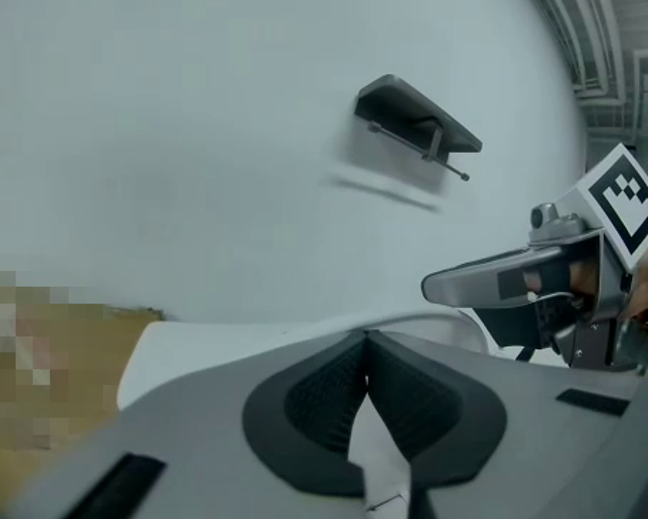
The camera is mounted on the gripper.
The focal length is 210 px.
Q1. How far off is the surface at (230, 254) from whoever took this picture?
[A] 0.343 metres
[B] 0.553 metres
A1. [A]

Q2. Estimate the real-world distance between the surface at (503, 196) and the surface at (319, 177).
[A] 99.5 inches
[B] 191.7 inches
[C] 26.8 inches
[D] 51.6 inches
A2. [C]

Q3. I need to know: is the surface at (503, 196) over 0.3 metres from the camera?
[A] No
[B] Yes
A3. [B]

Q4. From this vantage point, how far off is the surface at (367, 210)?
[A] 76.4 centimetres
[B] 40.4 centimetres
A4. [B]

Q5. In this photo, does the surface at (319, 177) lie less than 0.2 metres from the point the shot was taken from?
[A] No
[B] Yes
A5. [A]

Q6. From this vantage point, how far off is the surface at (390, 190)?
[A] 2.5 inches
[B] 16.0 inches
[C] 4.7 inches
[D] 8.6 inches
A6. [B]

